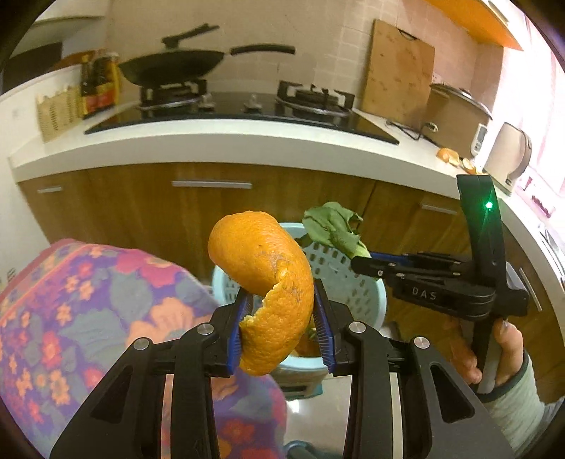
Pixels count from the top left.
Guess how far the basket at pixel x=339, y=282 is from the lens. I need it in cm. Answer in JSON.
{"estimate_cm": 43.1}
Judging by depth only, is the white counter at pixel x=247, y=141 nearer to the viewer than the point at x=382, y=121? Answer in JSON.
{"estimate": true}
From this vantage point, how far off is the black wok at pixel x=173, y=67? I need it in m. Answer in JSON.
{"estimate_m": 0.363}
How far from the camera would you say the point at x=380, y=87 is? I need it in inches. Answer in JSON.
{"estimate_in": 25.8}
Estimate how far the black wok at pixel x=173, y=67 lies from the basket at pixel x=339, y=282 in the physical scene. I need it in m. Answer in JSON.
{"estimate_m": 0.639}
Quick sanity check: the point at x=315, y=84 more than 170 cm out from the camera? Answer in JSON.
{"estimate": false}
